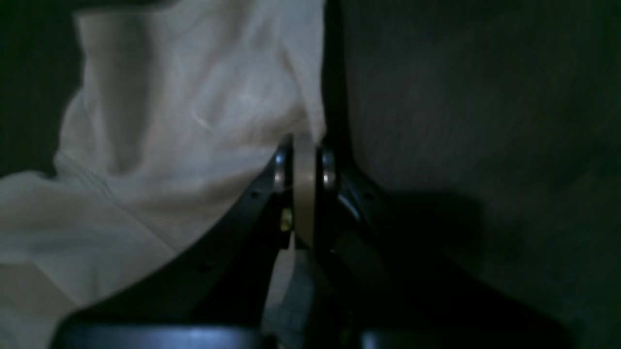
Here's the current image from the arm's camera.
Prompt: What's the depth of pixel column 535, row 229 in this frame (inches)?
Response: 4.2 in

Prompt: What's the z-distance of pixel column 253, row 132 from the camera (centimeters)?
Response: 12.7 cm

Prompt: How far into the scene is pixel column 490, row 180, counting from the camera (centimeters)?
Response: 11.0 cm

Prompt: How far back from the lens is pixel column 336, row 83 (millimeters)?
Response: 119 mm

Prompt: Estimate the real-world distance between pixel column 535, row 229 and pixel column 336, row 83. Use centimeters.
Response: 10.2 cm

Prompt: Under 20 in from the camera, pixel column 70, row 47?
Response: yes

